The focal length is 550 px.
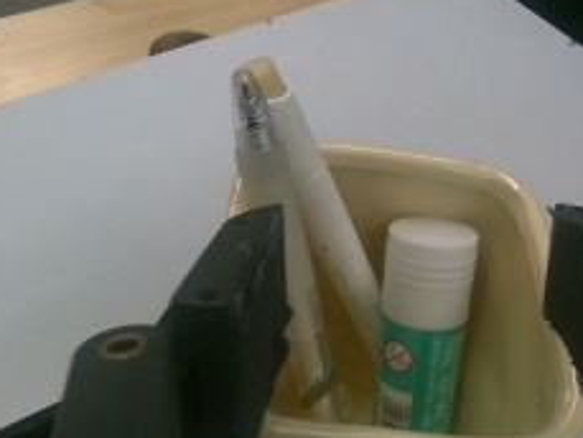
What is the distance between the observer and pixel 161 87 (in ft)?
1.06

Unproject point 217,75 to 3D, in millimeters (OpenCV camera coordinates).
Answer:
(-42, -84, 334)

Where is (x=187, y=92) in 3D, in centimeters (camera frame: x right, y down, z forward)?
(-5.7, -7.0, 32.1)

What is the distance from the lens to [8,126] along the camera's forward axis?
11.46 inches

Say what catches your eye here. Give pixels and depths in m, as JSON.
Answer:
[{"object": "green-and-white glue stick", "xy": [423, 317], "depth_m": 0.148}]

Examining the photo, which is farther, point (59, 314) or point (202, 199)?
point (202, 199)

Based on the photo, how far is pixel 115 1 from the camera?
1.326ft

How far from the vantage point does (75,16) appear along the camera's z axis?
38.8 centimetres

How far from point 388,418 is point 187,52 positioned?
26.0 cm

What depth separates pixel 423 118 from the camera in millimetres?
331

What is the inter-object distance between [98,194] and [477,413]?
19.5 centimetres

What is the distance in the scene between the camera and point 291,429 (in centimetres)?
10.1

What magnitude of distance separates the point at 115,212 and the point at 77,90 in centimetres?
8.9

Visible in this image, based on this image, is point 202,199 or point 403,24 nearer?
point 202,199

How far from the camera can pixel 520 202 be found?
0.468 ft

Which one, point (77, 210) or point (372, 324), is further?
point (77, 210)

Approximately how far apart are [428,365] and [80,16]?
34.4cm

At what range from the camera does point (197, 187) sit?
279mm
